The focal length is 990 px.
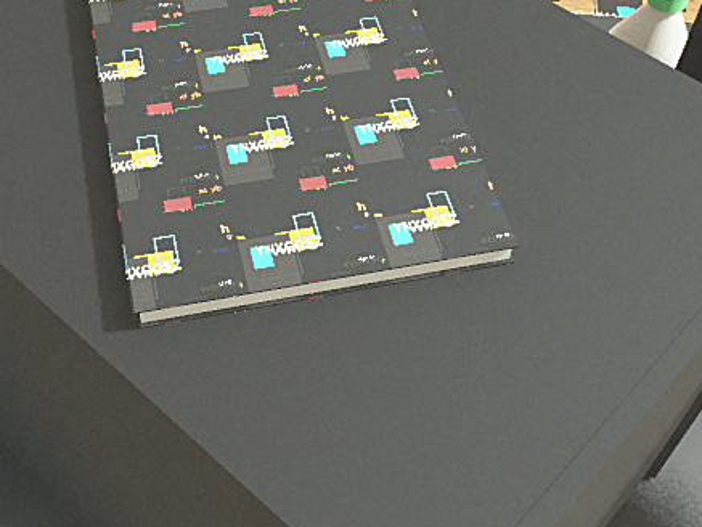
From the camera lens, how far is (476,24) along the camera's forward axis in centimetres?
48.9

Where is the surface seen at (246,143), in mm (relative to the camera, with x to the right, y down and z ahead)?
(-44, -51, 418)

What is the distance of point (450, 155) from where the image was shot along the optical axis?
41.9 centimetres

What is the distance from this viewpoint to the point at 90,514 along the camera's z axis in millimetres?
621

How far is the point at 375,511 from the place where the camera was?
334 mm

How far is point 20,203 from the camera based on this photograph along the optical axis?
408mm

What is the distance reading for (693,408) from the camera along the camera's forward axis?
628 mm

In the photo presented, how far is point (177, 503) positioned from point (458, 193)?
0.181 m

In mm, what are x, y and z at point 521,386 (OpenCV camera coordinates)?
(63, 45, 366)

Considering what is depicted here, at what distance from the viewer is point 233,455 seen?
34.4 centimetres

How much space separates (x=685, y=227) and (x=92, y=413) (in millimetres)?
269

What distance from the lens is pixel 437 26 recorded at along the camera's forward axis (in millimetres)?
487
